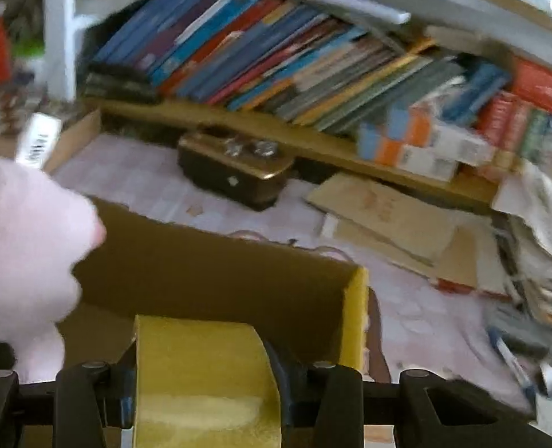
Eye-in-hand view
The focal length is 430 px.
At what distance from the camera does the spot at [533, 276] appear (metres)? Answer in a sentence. From where the picture was taken, the spot at [533, 276] is about 0.439 metres away.
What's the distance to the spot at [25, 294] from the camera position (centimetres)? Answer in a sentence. Seen from the camera, the spot at [25, 294] lies at a depth of 12.5 centimetres.
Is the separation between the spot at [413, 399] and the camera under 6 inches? yes
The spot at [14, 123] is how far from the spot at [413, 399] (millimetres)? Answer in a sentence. The spot at [413, 399] and the spot at [14, 123] sit about 592 millimetres from each other.
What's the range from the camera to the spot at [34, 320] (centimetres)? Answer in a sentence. The spot at [34, 320] sits 12.9 centimetres from the camera.
